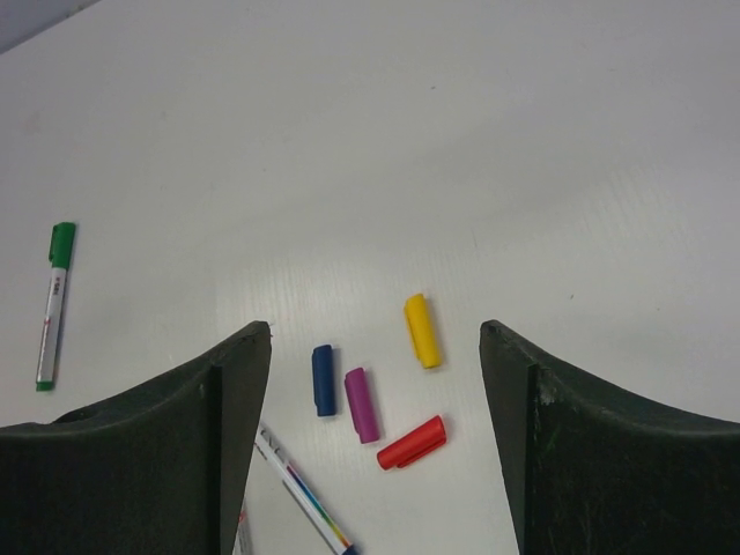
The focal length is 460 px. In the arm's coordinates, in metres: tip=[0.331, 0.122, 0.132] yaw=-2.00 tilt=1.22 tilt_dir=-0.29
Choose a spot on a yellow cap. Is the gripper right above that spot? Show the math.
Yellow cap: pixel (422, 331)
Spot straight below the gripper: (451, 368)
Gap right in the image ≈ -0.013 m
Gap up in the image ≈ 0.021 m
Image right, in the arm's axes = (cos(yaw), sin(yaw)) = (cos(-2.00), sin(-2.00)) = (-0.416, -0.909)
Image up, in the arm's axes = (-sin(yaw), cos(yaw)) = (0.909, -0.416)
Move = gap right × image right + gap up × image up = -0.013 × (-0.416, -0.909) + 0.021 × (0.909, -0.416) = (0.024, 0.003) m
New position = tip + move = (0.331, 0.122) + (0.024, 0.003) = (0.355, 0.125) m
Length of the move = √(0.024² + 0.003²) = 0.024 m
Lined up (within 0.02 m)? 0.024 ≥ 0.02, so no
